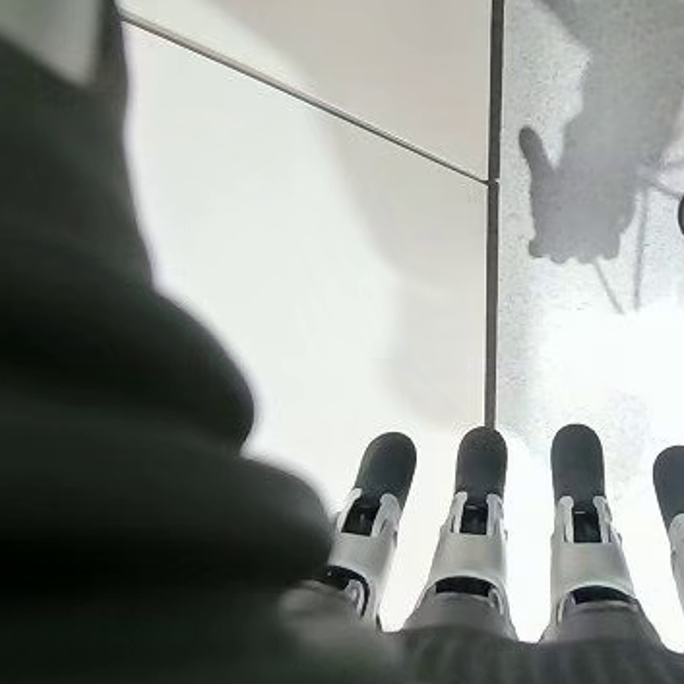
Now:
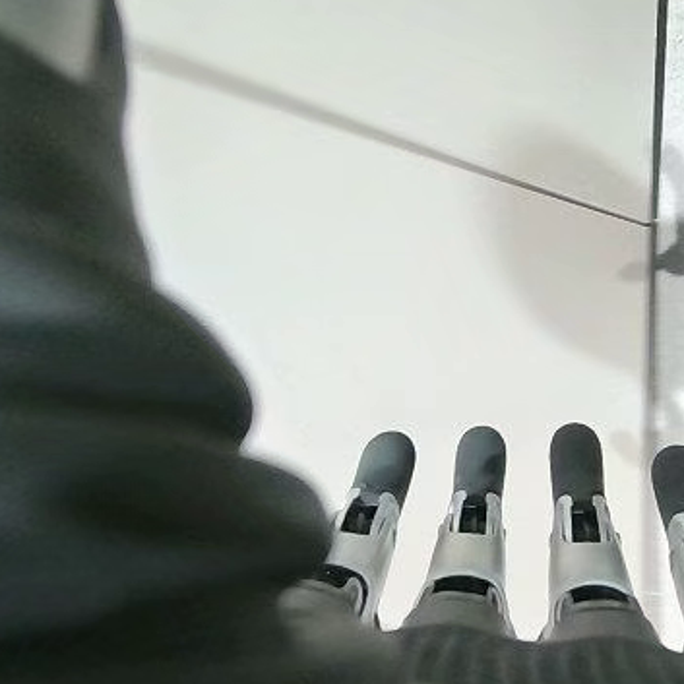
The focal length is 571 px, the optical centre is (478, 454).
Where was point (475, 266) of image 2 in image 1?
[280, 207]
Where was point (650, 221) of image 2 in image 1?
[488, 179]
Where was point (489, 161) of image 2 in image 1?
[292, 80]
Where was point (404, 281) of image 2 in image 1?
[177, 217]
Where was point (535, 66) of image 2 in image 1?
out of view
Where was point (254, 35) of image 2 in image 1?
out of view
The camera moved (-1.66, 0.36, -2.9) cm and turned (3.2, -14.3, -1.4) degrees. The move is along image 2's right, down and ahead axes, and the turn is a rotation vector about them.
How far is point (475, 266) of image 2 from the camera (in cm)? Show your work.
Match in image 1: (280, 207)
Lens distortion: small
Corrected for the turn = (280, 207) rotated by (-3.2, 14.3, 1.4) degrees = (438, 253)
Shift in x = 438 − 475 = -37 px
Pixels from centre = 438 − 478 = -40 px
Depth = (focal length × move right − pixels from centre × move ahead) / shift = (571 × (-1.66) − (-40) × (-2.9)) / (-37) = (-947.86 − 116) / (-37) = -1063.86 / (-37) = 28.8 cm
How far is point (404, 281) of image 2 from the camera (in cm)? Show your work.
Match in image 1: (177, 217)
Lens distortion: small
Corrected for the turn = (177, 217) rotated by (-3.2, 14.3, 1.4) degrees = (350, 268)
Shift in x = 350 − 404 = -54 px
Pixels from centre = 350 − 478 = -128 px
Depth = (focal length × move right − pixels from centre × move ahead) / shift = (571 × (-1.66) − (-128) × (-2.9)) / (-54) = (-947.86 − 371.2) / (-54) = -1319.06 / (-54) = 24.4 cm
